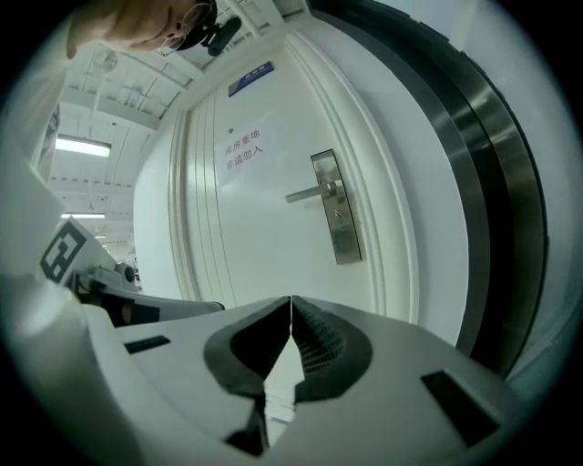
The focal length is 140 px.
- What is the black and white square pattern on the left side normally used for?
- It is normally used as a visual marker that a camera can detect to track position.
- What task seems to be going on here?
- The gripper seems to be approaching a closed door, probably to open it.
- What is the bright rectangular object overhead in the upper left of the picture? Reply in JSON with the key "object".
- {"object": "ceiling light"}
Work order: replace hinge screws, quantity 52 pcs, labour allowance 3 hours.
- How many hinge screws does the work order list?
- 52 pcs
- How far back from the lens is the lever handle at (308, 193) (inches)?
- Approximately 13.3 inches
